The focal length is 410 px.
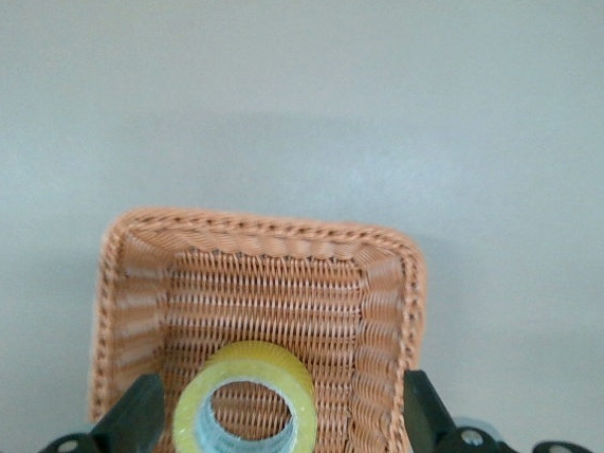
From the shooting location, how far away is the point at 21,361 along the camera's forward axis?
36.1cm

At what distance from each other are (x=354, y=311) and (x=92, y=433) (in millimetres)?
264

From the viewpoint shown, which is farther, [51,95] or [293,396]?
[51,95]

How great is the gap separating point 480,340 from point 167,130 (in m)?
0.333

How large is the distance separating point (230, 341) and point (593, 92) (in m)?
0.391

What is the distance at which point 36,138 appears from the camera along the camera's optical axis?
36.1 cm

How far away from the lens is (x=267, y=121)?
360mm

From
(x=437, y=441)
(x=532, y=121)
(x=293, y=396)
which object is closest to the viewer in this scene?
(x=437, y=441)

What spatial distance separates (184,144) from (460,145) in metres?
0.243

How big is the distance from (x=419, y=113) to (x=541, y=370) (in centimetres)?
25.4

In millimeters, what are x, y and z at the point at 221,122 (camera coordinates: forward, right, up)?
(360, -70, 91)

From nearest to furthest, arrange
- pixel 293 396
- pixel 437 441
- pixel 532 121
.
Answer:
1. pixel 437 441
2. pixel 293 396
3. pixel 532 121

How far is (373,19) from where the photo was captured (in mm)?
358

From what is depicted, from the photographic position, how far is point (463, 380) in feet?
1.181

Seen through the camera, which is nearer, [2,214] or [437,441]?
[437,441]

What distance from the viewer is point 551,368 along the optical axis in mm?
359

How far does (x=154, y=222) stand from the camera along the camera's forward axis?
31.3cm

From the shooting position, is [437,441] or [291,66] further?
[291,66]

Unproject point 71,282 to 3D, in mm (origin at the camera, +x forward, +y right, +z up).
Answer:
(361, -203, -49)

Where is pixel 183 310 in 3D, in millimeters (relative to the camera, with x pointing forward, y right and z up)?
(358, -103, -73)

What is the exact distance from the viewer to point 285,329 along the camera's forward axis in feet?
1.177

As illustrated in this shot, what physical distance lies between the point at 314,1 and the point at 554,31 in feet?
0.703

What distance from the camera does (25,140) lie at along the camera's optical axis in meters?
0.361
